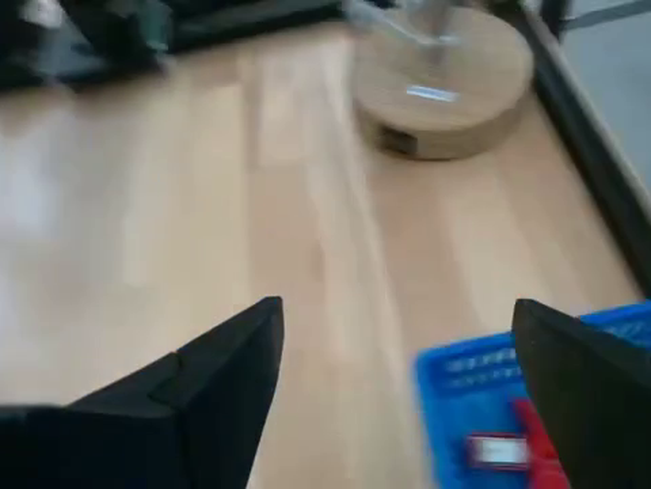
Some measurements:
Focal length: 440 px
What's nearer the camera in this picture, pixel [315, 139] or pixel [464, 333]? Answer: pixel [464, 333]
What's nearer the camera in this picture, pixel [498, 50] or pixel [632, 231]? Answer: pixel [632, 231]
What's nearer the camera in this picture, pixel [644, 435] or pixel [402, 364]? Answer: pixel [644, 435]
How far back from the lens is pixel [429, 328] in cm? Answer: 26.7
